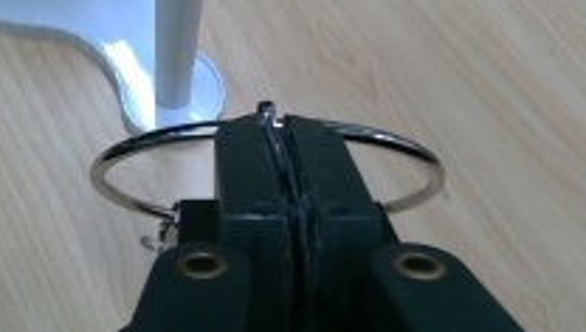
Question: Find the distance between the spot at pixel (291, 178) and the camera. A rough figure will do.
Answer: 10 cm from the camera.

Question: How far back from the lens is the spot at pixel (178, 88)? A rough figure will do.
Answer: 31 cm from the camera.

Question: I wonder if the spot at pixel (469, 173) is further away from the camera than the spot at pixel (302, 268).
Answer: yes

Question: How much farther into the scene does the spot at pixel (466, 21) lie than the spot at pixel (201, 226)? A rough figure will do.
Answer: Roughly 32 cm farther from the camera.

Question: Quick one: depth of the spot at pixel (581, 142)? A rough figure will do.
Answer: The camera is 40 cm from the spot at pixel (581, 142).

